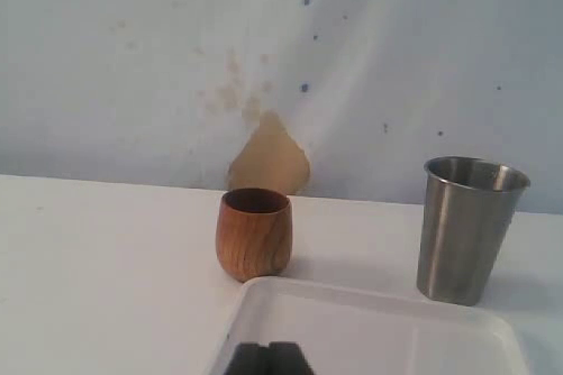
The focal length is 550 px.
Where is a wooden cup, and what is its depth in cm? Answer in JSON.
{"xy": [253, 239], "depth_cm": 49.1}
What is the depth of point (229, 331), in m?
0.433
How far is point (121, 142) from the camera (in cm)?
77.7
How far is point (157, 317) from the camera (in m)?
0.474
